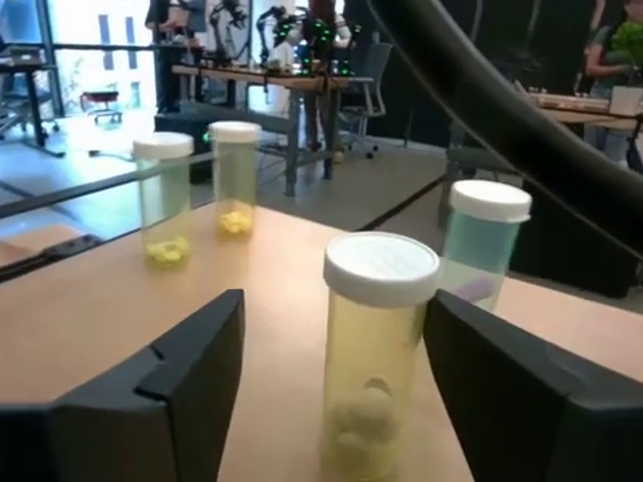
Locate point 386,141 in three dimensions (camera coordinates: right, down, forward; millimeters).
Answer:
(679, -1052, 4591)

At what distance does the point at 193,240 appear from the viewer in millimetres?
239

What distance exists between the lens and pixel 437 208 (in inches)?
125.83

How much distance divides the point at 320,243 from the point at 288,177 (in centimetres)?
292.6

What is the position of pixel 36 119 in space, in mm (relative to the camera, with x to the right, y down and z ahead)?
(-2485, -1058, 3635)

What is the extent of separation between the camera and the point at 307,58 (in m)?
3.21

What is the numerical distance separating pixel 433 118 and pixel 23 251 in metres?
4.18

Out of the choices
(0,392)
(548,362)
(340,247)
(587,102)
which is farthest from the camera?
(587,102)

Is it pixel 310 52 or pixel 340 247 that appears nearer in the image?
pixel 340 247

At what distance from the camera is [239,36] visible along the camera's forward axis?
3.50m

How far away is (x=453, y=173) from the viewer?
2.85 meters

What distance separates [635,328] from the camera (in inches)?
7.75

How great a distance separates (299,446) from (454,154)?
2799 millimetres

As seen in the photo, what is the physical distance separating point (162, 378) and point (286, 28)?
3622 millimetres

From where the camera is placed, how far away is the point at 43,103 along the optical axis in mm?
3947

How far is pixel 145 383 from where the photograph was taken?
0.06m

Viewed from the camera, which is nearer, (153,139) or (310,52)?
(153,139)
